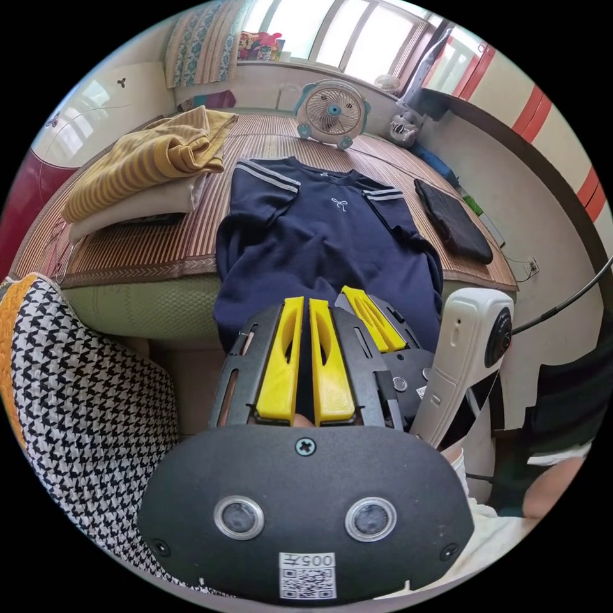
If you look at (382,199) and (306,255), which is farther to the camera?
(382,199)

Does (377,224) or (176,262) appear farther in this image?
(377,224)

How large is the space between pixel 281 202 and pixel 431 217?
0.499m

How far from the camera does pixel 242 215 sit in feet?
0.869

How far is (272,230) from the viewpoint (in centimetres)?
30.7

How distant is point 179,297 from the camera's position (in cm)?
24.7

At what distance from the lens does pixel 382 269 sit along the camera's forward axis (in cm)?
34.1

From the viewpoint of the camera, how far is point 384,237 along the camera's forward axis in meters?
0.385

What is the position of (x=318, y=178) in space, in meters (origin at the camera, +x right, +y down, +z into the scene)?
(0.025, -0.362, 0.416)

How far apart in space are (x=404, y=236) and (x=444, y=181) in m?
1.263

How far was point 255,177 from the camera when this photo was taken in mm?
338

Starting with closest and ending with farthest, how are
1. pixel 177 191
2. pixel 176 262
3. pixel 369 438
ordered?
pixel 369 438, pixel 177 191, pixel 176 262

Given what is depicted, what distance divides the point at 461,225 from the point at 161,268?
90.7cm

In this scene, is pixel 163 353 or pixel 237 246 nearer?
pixel 237 246

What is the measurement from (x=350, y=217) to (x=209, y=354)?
0.693m

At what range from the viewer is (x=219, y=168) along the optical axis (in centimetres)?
23.9

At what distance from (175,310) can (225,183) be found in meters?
0.304

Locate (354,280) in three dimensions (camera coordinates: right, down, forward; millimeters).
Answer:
(80, -54, 307)

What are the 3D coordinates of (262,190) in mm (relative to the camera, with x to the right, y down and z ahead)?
(-99, -256, 327)

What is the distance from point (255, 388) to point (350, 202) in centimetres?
47.7

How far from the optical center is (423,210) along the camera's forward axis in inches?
20.12

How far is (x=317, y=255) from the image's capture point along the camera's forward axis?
0.305 meters

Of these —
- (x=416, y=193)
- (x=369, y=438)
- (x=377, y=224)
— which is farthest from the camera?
(x=416, y=193)
